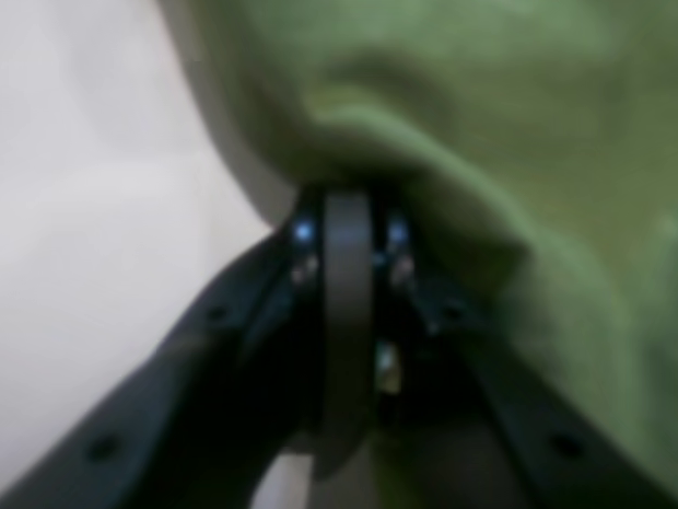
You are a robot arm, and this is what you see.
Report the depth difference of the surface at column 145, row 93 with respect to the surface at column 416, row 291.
Around 1.1 inches deeper.
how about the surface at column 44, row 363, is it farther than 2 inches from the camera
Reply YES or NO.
YES
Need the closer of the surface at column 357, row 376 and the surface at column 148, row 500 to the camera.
The surface at column 148, row 500 is the nearer one.
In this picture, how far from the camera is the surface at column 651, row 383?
Maybe 5.1 inches.
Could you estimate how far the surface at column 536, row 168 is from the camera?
The surface at column 536, row 168 sits about 5.1 inches away.
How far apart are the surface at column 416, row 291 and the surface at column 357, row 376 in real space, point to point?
About 0.8 inches.
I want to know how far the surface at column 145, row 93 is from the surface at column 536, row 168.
Roughly 3.3 inches in a straight line.
